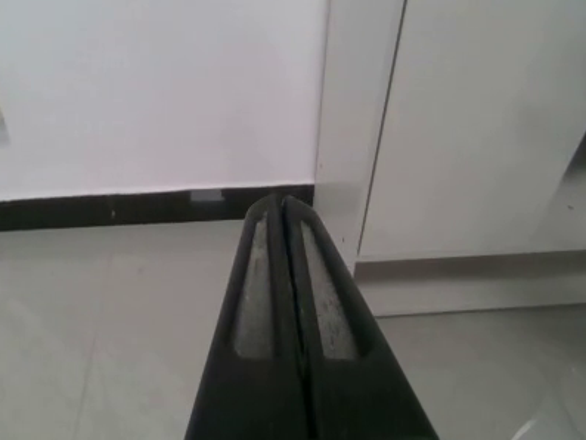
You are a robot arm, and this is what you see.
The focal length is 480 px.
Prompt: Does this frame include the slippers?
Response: No

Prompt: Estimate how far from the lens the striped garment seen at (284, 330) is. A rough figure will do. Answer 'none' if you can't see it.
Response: none

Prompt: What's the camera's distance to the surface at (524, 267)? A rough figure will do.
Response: 773 mm

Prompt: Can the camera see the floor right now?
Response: Yes

